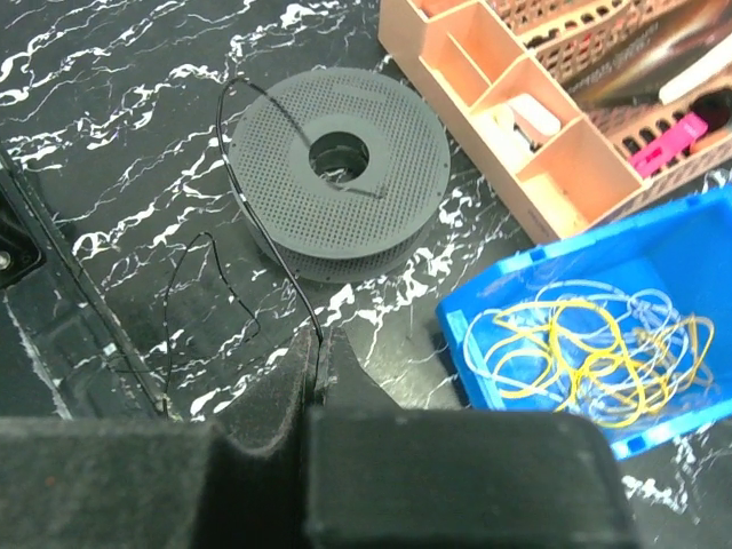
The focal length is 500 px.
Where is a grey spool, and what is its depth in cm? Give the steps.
Position in the image: (344, 188)
Opposite edges: (263, 222), (434, 114)
Size in pixels = √((434 − 263)² + (222 − 114)²) = 202 px
True size ≈ 18.8 cm
Distance from the camera = focal length × true size ÷ size in pixels = 500 × 18.8 ÷ 202 = 46.5 cm
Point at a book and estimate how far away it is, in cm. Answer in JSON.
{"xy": [684, 46], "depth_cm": 37.5}
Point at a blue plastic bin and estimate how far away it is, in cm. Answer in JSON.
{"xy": [691, 248], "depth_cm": 42.0}
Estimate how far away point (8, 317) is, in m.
0.466
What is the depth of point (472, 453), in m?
0.032
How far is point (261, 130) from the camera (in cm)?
45.4
